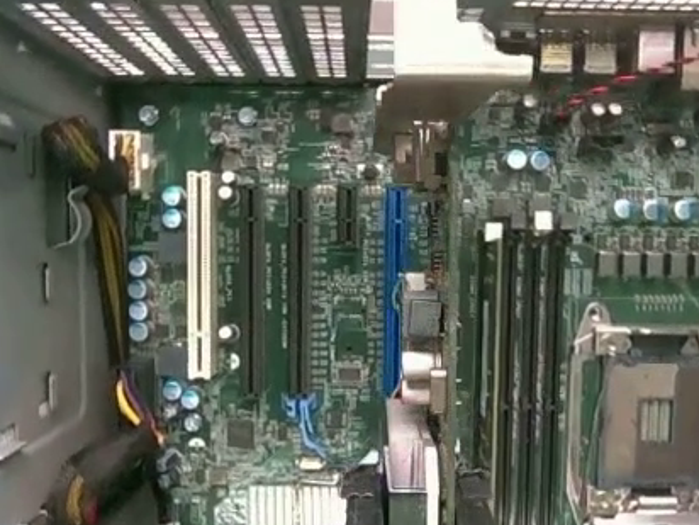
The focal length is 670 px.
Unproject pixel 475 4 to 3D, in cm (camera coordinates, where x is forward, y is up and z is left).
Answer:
(18.8, 7.2, -3.6)

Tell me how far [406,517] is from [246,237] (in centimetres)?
17.3

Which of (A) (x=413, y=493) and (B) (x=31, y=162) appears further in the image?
(B) (x=31, y=162)

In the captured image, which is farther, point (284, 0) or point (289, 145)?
point (289, 145)

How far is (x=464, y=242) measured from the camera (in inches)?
11.25

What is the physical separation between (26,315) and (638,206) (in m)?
0.243

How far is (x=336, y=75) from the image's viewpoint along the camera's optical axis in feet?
0.890

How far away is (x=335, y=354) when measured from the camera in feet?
0.945

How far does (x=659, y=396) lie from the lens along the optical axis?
285mm

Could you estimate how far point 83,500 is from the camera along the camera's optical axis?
0.220m

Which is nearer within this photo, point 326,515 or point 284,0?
point 284,0

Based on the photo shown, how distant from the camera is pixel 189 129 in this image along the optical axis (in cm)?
28.7

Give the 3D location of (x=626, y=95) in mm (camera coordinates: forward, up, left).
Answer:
(282, 70, -118)

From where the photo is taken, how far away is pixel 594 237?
0.936 ft

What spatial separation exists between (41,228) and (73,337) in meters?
0.046

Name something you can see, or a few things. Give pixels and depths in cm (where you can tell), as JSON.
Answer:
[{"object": "green motherboard", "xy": [323, 367], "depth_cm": 28.8}, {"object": "empty processor socket", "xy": [652, 418], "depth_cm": 28.6}, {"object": "gpu", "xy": [409, 386]}]

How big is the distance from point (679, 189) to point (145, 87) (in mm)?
233

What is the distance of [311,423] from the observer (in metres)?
0.287
